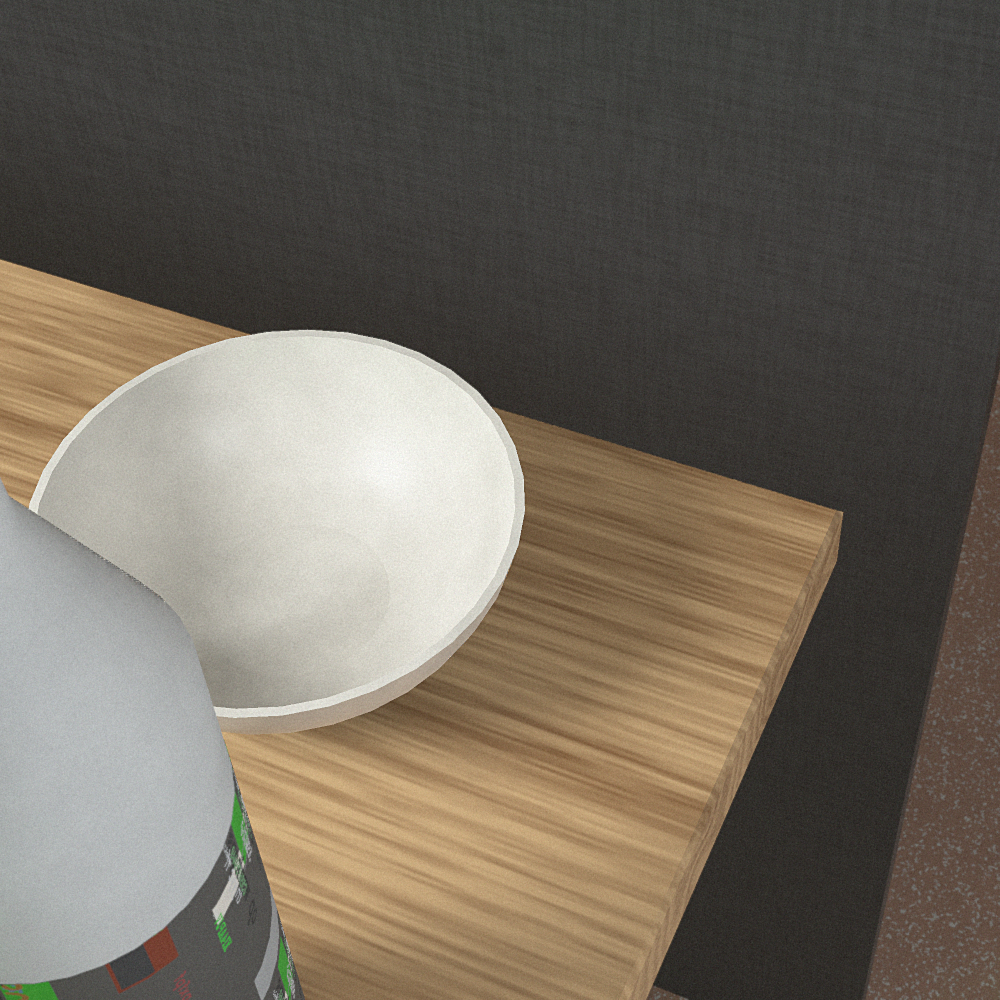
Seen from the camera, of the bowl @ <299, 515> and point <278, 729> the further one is the bowl @ <299, 515>.
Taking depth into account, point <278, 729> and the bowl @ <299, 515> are 11.1 centimeters apart.
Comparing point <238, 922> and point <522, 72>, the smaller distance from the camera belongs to point <238, 922>.
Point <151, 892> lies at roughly 35.1 centimeters from the camera.
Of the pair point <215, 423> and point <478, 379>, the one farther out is point <478, 379>.
